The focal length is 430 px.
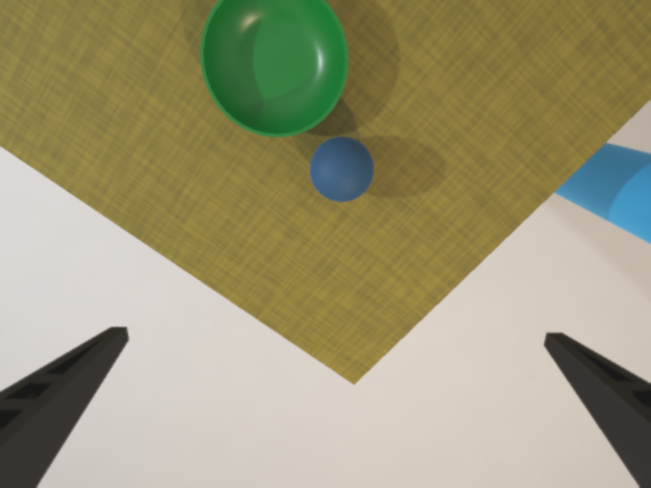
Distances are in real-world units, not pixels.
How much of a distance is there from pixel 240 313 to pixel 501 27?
96.4 cm

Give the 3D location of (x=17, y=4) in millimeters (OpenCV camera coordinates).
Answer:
(-258, -201, 358)

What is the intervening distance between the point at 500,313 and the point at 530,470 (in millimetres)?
603

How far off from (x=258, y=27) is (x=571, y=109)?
0.28 m

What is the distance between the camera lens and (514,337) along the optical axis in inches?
46.38

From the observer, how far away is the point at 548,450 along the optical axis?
1.33 metres

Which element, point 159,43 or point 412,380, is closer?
point 159,43

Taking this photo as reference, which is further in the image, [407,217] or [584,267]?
[584,267]

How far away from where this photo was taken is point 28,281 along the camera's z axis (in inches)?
44.80

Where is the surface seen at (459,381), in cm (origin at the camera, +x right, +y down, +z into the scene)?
(38.8, 39.9, 123.6)

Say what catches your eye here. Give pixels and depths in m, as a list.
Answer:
- bowl (274, 62): 0.367 m
- ball (341, 169): 0.348 m

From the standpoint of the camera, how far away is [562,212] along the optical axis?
3.429 feet

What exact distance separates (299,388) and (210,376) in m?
0.26

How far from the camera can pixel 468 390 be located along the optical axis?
1.25 m

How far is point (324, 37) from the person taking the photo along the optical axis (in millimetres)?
352

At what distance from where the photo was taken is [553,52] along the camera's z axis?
14.35 inches

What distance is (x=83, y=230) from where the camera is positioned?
3.550 ft

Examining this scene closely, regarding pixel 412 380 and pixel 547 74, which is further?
pixel 412 380
